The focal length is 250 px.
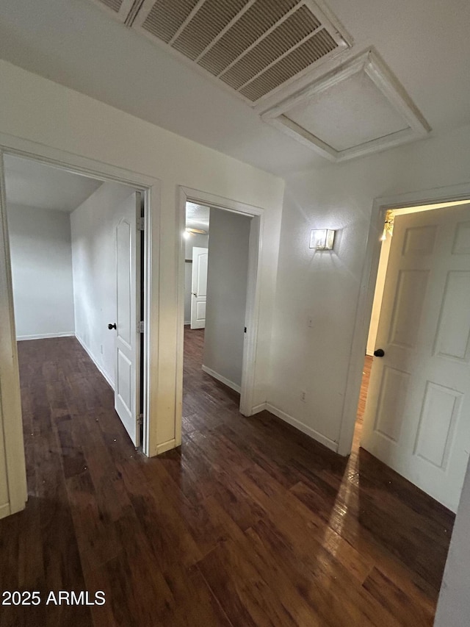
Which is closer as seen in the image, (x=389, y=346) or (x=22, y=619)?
(x=22, y=619)

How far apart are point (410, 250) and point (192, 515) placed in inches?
93.5

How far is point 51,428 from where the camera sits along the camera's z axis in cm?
233

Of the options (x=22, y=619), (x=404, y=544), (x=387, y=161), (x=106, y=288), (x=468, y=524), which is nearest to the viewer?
(x=468, y=524)

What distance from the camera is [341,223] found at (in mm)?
2107

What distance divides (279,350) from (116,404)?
5.81 ft

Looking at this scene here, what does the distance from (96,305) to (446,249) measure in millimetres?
4023

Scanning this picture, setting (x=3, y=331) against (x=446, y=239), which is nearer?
(x=3, y=331)

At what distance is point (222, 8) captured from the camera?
2.97ft

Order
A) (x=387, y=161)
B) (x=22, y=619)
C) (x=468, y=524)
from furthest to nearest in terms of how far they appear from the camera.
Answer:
1. (x=387, y=161)
2. (x=22, y=619)
3. (x=468, y=524)

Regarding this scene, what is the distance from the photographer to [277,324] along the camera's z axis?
269 centimetres

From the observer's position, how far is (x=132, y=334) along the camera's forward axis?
202cm

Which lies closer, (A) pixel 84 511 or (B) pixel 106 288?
(A) pixel 84 511

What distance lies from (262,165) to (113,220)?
163 cm

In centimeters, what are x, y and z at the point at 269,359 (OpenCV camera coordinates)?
(38, 51, 279)

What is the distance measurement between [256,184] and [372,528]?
2685 millimetres

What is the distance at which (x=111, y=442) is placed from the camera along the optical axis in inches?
86.0

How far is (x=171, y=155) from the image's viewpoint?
1779 millimetres

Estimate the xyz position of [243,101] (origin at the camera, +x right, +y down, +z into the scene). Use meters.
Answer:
(0.05, -1.15, 1.38)

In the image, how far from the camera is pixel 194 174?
191 cm

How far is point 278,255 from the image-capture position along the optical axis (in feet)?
8.61

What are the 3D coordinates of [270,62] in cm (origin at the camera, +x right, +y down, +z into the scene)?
(16, -111, 113)

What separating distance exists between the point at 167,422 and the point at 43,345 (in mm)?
3830
